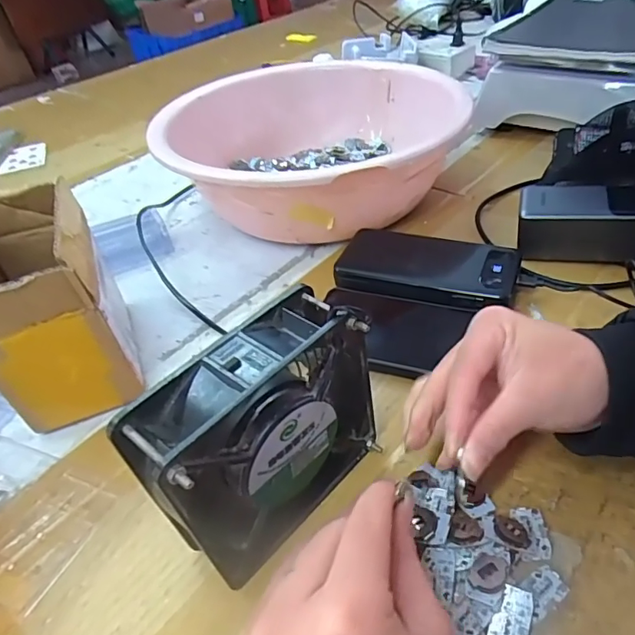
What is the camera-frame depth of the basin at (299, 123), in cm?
54.0
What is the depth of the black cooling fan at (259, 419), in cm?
26.2
